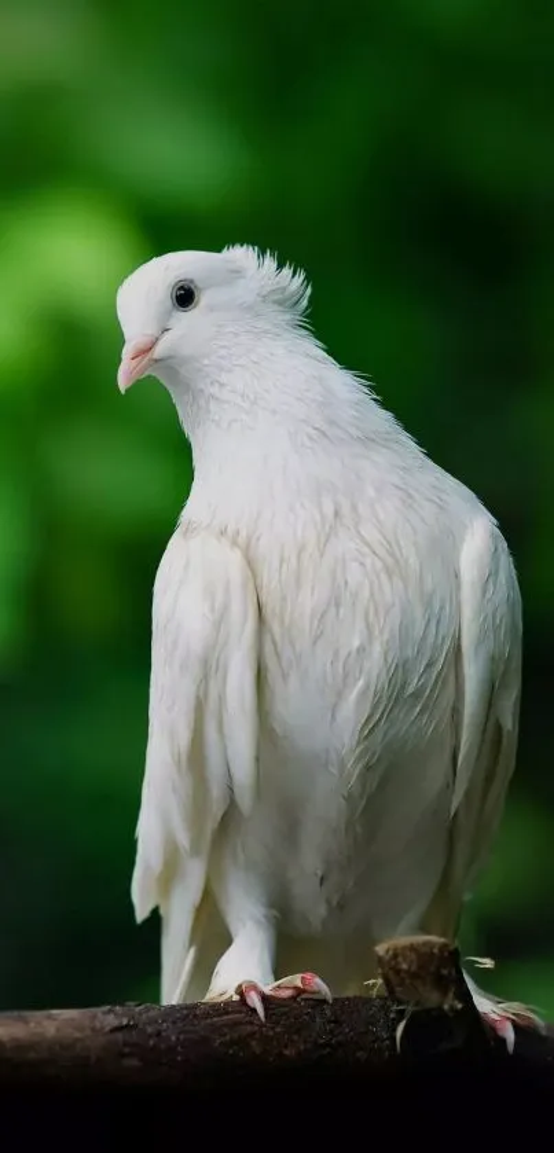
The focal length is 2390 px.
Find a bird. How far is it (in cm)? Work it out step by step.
Position in the image: (309, 657)
Opposite edges: (260, 250), (348, 992)
Size in pixels = sqrt((348 - 260)**2 + (992 - 250)**2) = 747 px
True size ~ 24.5 cm
Depth = focal length * true size / size in pixels = 2390 * 24.5 / 747 = 78.4 cm
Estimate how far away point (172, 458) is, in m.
0.95
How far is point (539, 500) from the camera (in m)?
1.02
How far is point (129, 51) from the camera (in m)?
0.99
